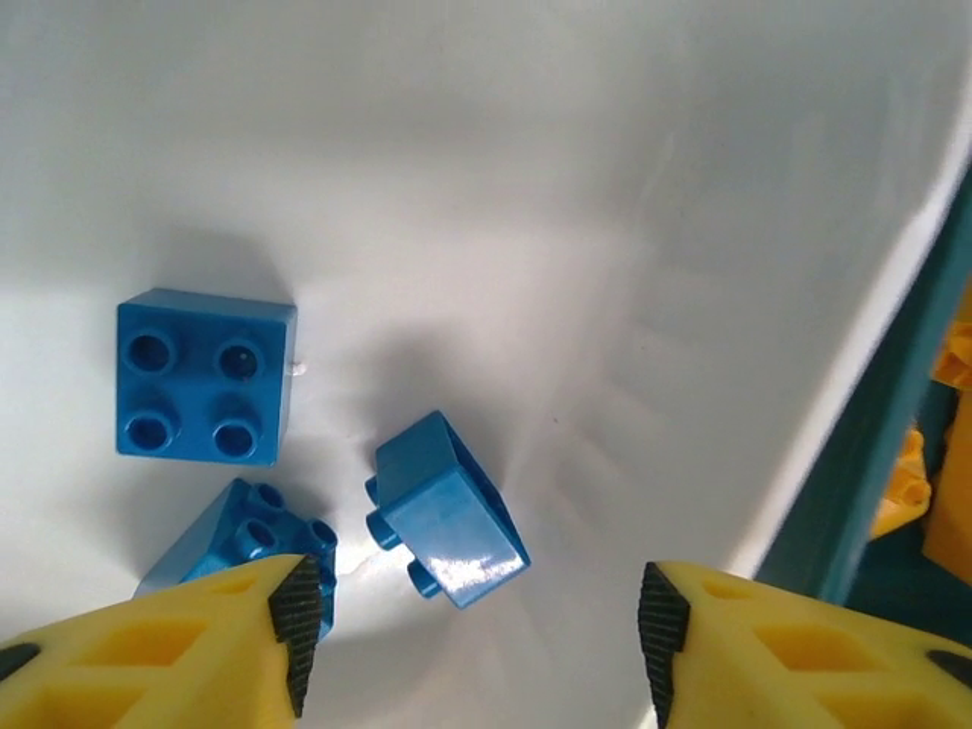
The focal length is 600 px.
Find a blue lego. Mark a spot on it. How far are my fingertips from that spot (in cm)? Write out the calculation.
Where the fingertips would meet: at (481, 587), depth: about 9.4 cm
Blue lego: at (445, 512), depth: about 12.4 cm
Forward = object depth - fingertip depth = 12.4 - 9.4 = 3.0 cm
Right of the fingertips: about -0.7 cm
Down from the fingertips: about -0.5 cm
Distance = sqrt(forward^2 + right^2 + down^2) = sqrt(3.0^2 + (-0.7)^2 + (-0.5)^2) = 3.1 cm
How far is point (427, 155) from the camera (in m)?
0.13
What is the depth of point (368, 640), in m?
0.17
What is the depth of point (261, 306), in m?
0.13
